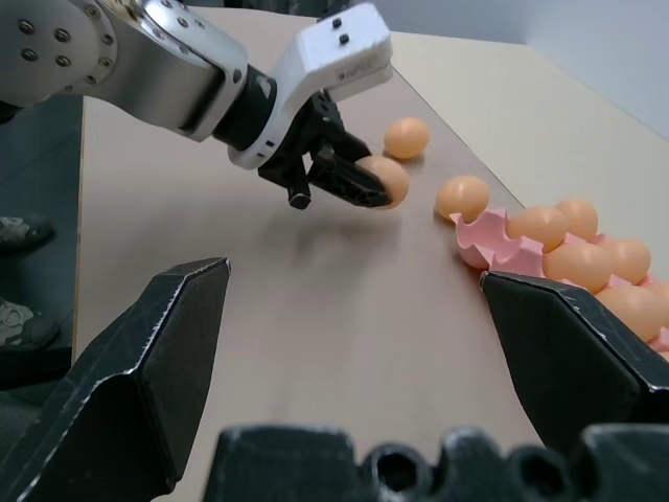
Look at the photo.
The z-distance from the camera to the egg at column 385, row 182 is 11.8 inches.
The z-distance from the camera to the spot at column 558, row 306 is 2.9 inches.
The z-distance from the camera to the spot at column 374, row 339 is 10.1 inches.
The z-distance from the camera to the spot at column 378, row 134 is 17.8 inches.
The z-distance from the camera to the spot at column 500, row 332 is 3.8 inches.
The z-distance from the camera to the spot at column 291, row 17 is 24.7 inches.
